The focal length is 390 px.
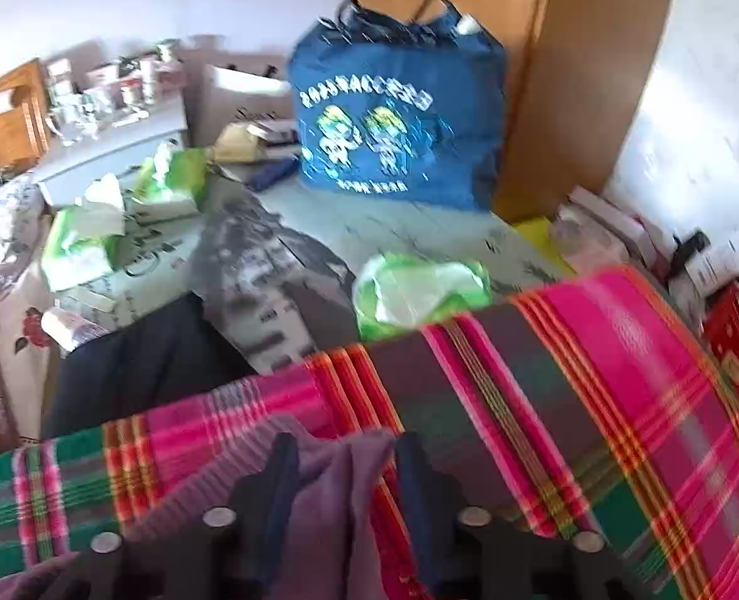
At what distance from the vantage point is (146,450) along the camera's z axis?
16.8 centimetres

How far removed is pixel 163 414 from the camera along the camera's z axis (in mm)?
183

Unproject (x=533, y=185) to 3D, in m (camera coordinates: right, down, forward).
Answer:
(0.437, -0.313, 0.934)

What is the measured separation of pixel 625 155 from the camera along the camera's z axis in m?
0.97

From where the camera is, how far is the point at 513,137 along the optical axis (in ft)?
2.52

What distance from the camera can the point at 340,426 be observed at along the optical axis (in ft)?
0.62

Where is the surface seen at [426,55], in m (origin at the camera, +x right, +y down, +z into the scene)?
(0.071, -0.296, 0.393)

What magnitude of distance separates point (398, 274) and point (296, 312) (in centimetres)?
11.2

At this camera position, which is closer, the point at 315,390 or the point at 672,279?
the point at 315,390

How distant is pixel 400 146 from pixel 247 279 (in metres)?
0.25

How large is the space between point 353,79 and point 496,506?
46.2 cm

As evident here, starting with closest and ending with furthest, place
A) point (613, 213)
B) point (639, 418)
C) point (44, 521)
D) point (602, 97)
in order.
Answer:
1. point (44, 521)
2. point (639, 418)
3. point (602, 97)
4. point (613, 213)

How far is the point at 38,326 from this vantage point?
22.62 inches

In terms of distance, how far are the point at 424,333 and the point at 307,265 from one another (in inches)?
9.54

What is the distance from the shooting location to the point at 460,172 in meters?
0.49

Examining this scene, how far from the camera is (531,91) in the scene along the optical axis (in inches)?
27.05

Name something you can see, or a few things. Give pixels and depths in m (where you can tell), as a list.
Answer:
- blue printed bag (390, 110): 0.441 m
- purple garment (333, 505)

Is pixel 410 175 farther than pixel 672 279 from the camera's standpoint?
No
